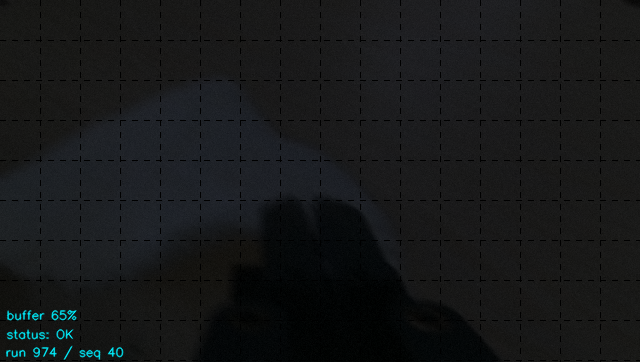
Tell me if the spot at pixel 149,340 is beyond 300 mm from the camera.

No

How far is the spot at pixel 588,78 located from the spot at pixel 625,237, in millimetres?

118 mm

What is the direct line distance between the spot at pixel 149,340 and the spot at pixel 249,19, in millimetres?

293 mm

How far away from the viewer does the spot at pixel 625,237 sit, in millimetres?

225 mm

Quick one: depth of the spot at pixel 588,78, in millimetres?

306 mm

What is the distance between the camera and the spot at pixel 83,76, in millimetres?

387 mm

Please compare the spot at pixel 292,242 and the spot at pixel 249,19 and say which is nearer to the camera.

The spot at pixel 292,242

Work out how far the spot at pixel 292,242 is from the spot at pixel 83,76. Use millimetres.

365 mm

